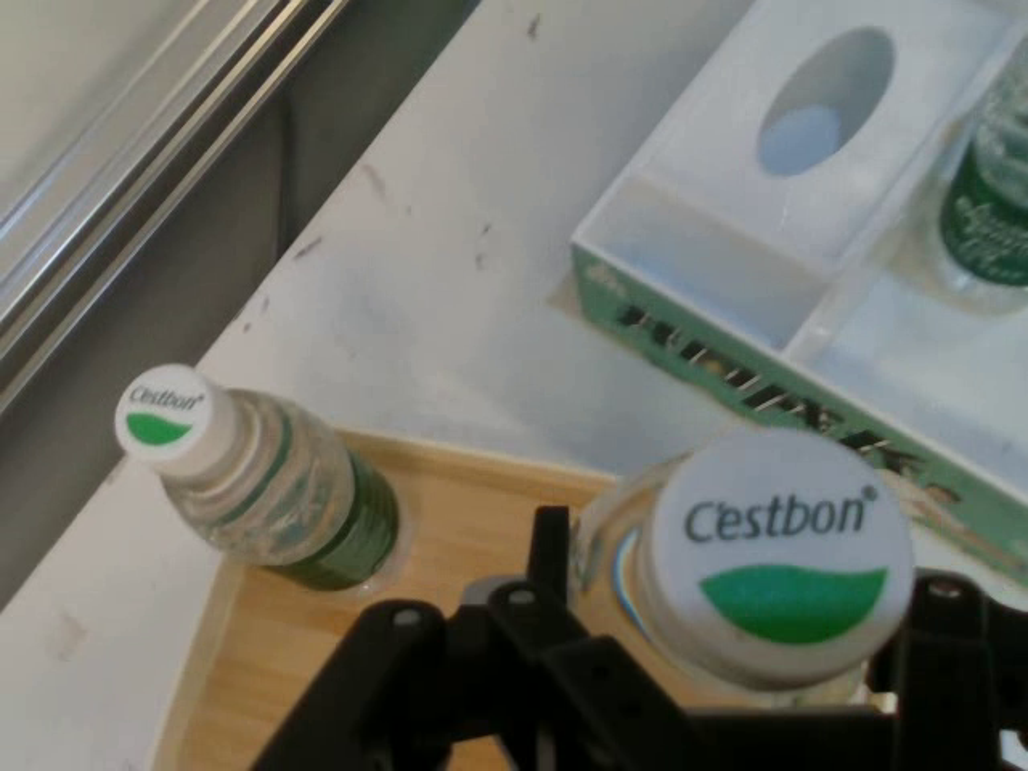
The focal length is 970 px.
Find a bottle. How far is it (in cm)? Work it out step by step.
Location: (269, 485)
Opposite edges: (212, 543), (299, 408)
Size in the image = sqrt((299 - 212)^2 + (543 - 408)^2) = 161 px
Real size ≈ 5.5 cm
Distance = focal length * real size / size in the image = 970 * 5.5 / 161 = 33.1 cm
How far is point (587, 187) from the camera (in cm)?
52.4
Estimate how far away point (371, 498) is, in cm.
39.8
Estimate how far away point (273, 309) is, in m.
0.534
